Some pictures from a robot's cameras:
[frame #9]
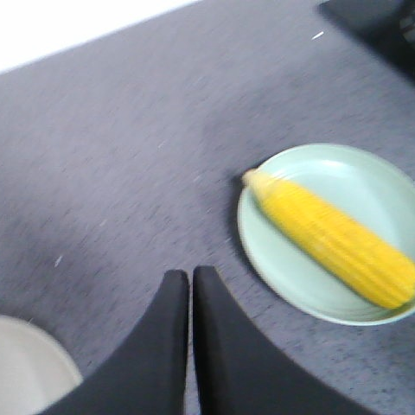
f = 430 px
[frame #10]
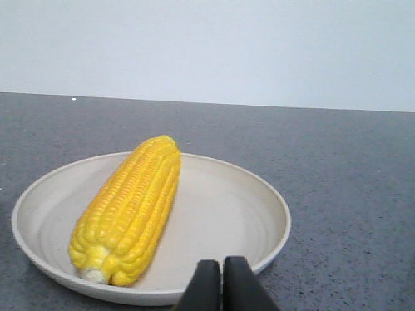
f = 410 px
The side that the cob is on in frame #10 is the left.
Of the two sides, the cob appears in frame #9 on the right.
